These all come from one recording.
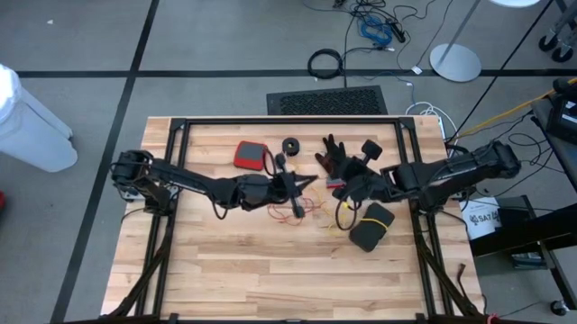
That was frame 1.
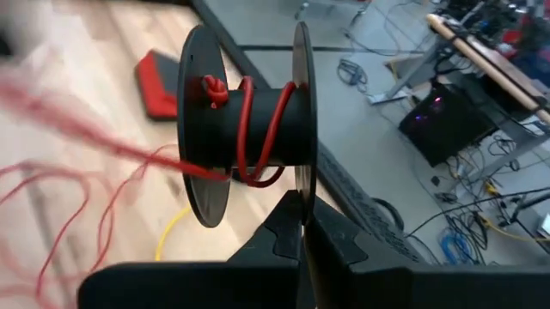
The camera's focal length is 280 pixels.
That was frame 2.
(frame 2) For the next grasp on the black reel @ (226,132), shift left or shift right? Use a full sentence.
In the photo, the black reel @ (226,132) is found to the left of the gripper.
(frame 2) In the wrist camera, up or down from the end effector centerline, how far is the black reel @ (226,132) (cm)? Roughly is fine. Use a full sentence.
Seen from the wrist camera, the black reel @ (226,132) sits off the gripper axis vertically, at 3 cm up.
